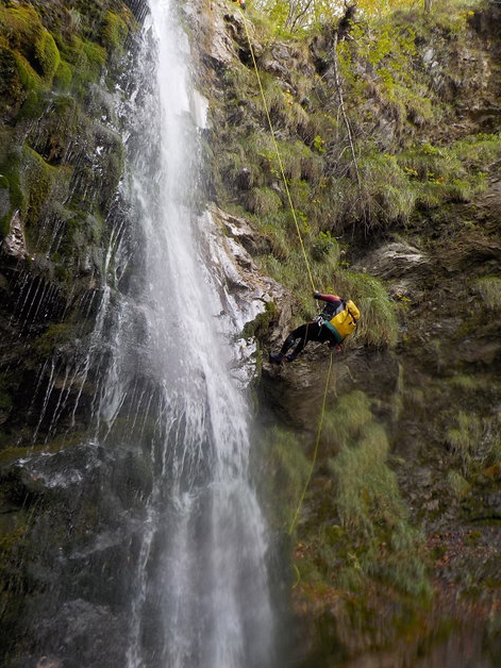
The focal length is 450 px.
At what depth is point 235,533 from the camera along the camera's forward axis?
17.8 ft

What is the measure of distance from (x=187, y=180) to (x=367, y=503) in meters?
5.61

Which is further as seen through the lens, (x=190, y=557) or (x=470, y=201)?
(x=470, y=201)

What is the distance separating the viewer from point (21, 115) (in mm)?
5067

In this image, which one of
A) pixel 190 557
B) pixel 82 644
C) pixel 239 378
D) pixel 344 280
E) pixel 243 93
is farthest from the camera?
pixel 243 93

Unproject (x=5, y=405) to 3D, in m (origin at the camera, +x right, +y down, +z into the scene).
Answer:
(-2.61, 0.76, 4.88)

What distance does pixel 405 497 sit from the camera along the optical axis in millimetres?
5882

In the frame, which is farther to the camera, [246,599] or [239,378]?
[239,378]

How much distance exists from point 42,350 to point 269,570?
3.57m

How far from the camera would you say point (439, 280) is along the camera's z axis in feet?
25.0

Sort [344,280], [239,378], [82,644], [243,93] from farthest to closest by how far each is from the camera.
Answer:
[243,93], [344,280], [239,378], [82,644]

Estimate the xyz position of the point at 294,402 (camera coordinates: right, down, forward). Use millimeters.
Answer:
(651, 1014, 6831)

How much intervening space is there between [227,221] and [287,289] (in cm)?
157

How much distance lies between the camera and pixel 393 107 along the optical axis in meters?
9.90

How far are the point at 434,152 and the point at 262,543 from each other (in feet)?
27.2

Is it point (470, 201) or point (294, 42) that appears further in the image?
point (294, 42)

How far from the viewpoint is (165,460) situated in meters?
5.32

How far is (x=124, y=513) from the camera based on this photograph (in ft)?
16.0

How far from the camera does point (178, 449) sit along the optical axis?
5.42 meters

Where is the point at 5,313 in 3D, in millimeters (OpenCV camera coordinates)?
(-2622, -228, 4859)

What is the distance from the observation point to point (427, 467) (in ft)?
20.0

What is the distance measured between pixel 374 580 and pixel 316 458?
1.63 meters

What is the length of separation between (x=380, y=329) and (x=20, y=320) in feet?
16.6
